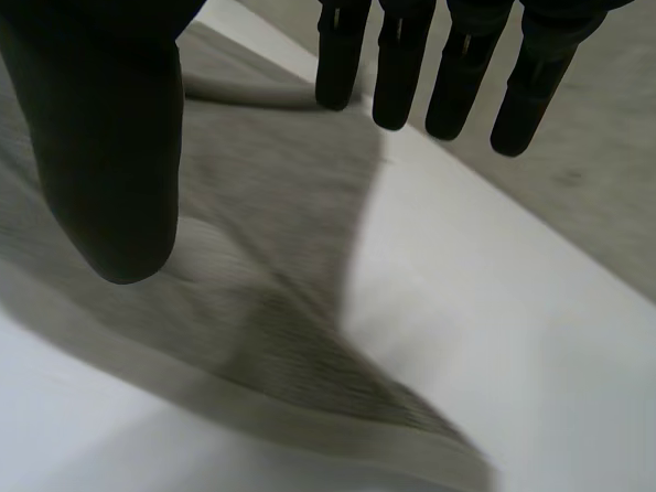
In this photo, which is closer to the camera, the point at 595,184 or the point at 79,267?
the point at 79,267

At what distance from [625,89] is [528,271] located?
0.910 feet

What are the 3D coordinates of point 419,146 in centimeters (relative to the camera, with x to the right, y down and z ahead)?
(12.5, -13.6, 58.9)

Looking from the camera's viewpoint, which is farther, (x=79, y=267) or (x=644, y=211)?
(x=644, y=211)

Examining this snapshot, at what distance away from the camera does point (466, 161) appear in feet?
2.235

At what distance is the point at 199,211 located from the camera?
32.3 cm

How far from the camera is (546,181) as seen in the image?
619mm

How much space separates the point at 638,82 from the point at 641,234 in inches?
7.58

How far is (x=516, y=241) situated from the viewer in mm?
525

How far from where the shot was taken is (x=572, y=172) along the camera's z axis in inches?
23.41

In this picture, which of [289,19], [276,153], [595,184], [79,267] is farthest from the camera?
[289,19]

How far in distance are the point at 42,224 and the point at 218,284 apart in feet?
0.367

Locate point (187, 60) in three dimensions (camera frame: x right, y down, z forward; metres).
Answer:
(-0.169, -0.225, 0.519)

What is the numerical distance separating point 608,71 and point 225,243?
538 mm

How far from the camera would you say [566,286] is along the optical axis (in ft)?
1.613

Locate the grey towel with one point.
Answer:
(257, 297)

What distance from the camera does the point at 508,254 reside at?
19.35 inches

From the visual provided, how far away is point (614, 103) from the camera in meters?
0.546
